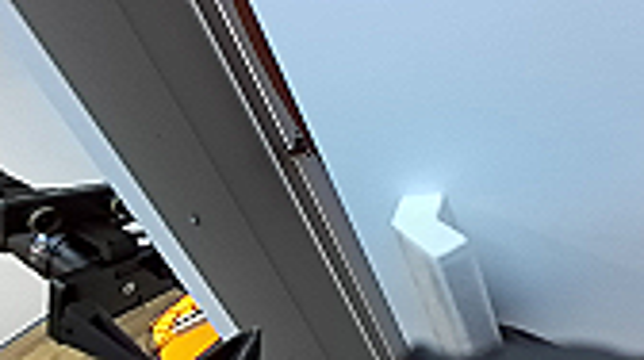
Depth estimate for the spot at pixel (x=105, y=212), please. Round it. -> 27 centimeters
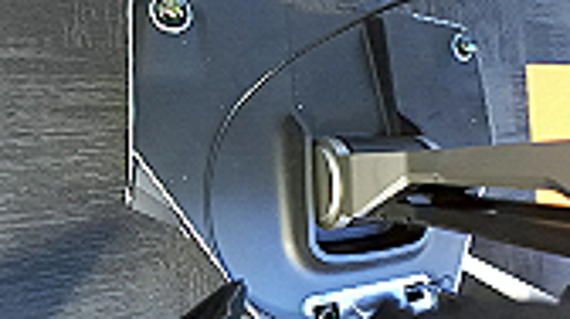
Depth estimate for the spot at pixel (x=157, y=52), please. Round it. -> 42 centimeters
